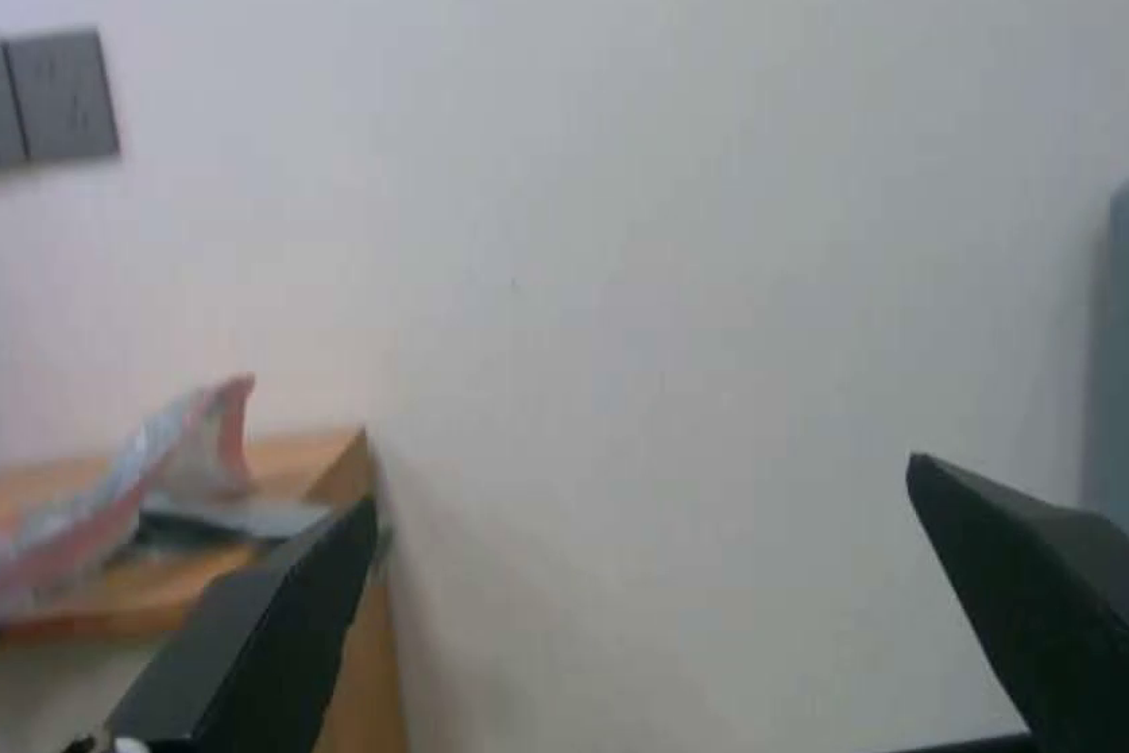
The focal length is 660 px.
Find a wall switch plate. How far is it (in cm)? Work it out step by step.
Pixel: (60, 72)
Edges: (18, 105), (108, 88)
Span in pixels = sqrt((108 - 18)**2 + (105 - 88)**2) = 92 px
Actual span ~ 8.9 cm
Depth = focal length * actual span / span in pixels = 660 * 8.9 / 92 = 63.8 cm
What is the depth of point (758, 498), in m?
0.787
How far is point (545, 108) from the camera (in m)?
0.682
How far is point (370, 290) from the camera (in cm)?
71.2
